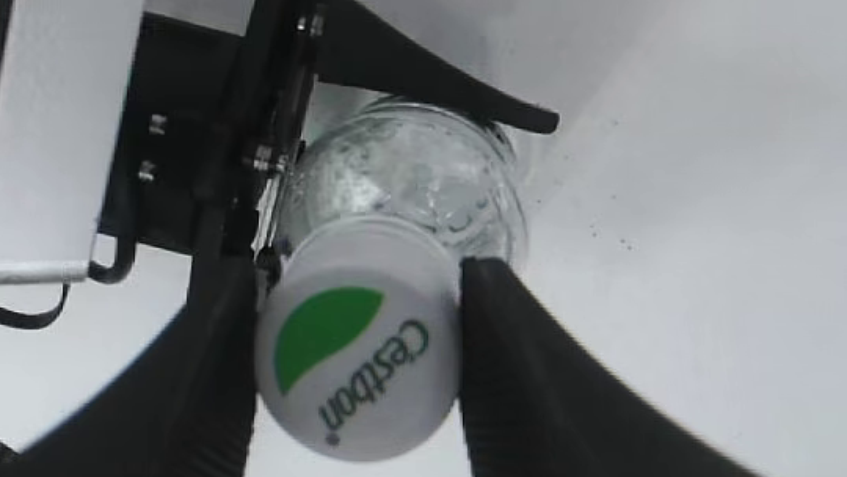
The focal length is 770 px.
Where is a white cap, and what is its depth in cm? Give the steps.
Pixel: (356, 358)
Opposite edges: (358, 217), (358, 460)
Apparent size = 460 - 217 = 243 px
Physical size ≈ 3.5 cm
Distance = focal length · physical size / apparent size = 770 · 3.5 / 243 = 11.1 cm
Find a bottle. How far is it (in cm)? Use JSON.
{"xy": [402, 193], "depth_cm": 17.7}
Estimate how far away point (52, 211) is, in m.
0.14
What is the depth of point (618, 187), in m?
0.27
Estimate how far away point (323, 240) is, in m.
0.12
